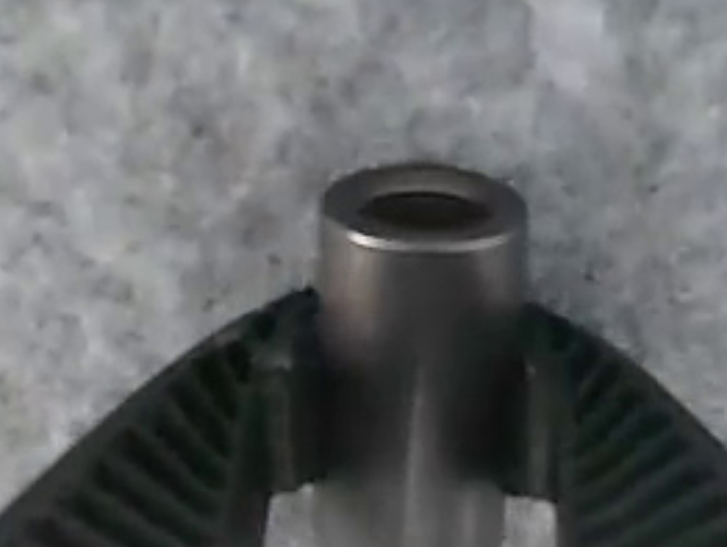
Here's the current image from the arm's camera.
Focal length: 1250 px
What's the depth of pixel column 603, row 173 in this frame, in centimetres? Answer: 11.4
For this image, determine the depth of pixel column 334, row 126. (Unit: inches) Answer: 4.5
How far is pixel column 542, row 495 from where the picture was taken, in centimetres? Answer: 11.0
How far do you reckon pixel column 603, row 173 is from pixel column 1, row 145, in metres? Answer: 0.055
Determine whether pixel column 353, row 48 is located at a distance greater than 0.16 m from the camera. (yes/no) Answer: no
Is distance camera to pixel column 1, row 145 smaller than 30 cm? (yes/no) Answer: yes
